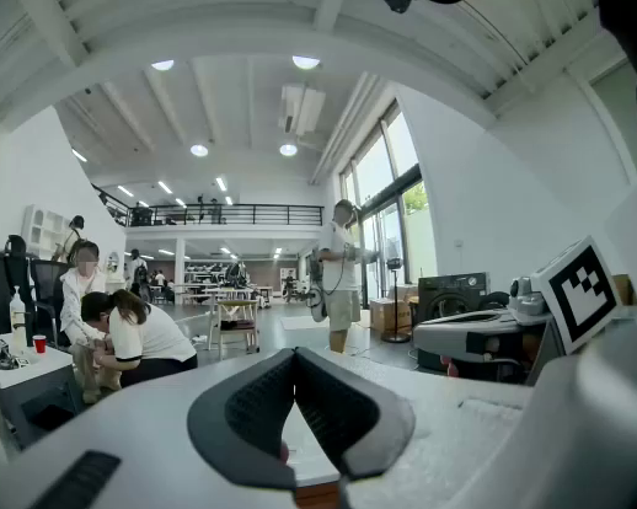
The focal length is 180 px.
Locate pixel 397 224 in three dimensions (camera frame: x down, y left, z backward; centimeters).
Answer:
(-60.7, -161.9, -367.2)

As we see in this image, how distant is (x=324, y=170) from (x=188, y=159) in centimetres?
442.3

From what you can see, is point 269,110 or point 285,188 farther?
point 285,188

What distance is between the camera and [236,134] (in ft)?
15.80

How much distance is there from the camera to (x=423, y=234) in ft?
10.15

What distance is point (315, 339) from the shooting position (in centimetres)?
245.4

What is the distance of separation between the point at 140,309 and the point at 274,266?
209.51 inches

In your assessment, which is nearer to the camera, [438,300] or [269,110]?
[438,300]

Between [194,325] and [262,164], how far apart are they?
5.22 m

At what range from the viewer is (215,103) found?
3635 millimetres

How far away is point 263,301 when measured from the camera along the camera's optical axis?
5.01 metres

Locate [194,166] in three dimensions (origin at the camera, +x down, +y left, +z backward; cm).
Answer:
(-285.7, 388.5, -484.0)

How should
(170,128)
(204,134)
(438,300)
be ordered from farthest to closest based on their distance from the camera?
(204,134)
(170,128)
(438,300)

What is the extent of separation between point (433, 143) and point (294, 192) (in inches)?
187.31

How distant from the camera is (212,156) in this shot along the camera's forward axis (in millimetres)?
4963

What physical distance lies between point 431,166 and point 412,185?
0.85m

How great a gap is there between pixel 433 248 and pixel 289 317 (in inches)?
119.23

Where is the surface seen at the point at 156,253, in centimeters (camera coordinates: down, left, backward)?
(-1.7, 516.3, -469.1)

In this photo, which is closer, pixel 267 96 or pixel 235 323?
pixel 235 323

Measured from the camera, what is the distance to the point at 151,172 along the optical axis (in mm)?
4277

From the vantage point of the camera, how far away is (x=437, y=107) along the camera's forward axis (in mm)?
2045

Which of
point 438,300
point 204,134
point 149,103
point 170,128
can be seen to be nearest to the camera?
point 438,300

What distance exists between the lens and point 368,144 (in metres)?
4.41
